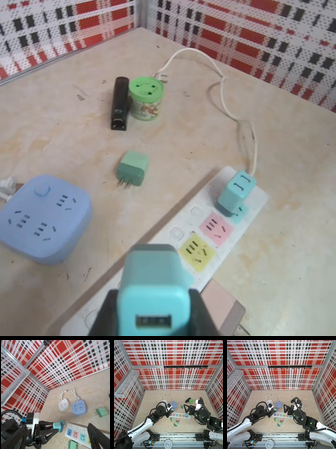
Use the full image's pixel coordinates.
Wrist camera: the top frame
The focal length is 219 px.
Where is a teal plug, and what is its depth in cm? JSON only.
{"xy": [150, 282], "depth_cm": 7.7}
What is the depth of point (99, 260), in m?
0.279
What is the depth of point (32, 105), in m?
0.443
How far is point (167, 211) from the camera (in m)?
0.328
